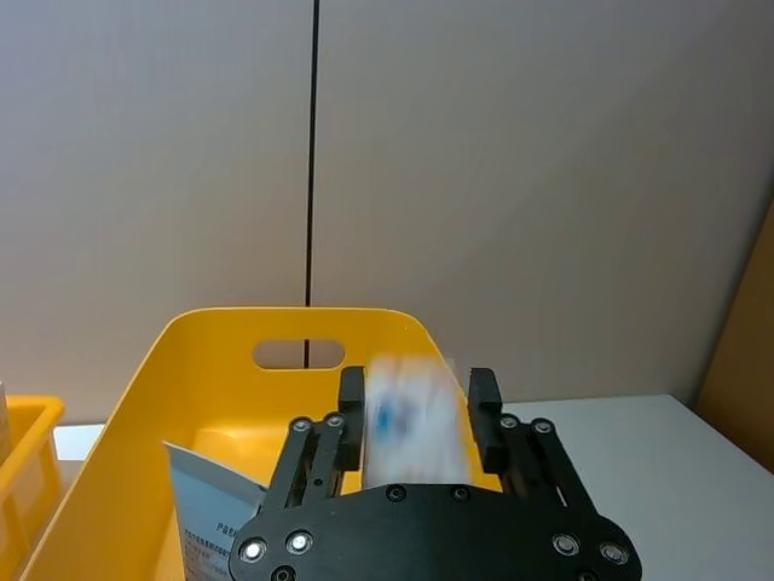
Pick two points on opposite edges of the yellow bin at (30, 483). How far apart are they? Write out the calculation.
Real span ≈ 10.0 cm
Edge pixels: (27, 554), (33, 396)
Span in pixels = √((33 - 27)² + (554 - 396)²) = 158 px
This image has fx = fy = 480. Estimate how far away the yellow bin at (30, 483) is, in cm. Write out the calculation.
Distance from the camera = focal length × real span / span in pixels = 480 × 10.0 / 158 = 30.4 cm
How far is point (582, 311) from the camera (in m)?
0.480
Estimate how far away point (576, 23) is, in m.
0.370
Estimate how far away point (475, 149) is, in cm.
39.5
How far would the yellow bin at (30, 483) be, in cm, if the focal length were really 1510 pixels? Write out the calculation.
Distance from the camera = focal length × real span / span in pixels = 1510 × 10.0 / 158 = 95.6 cm
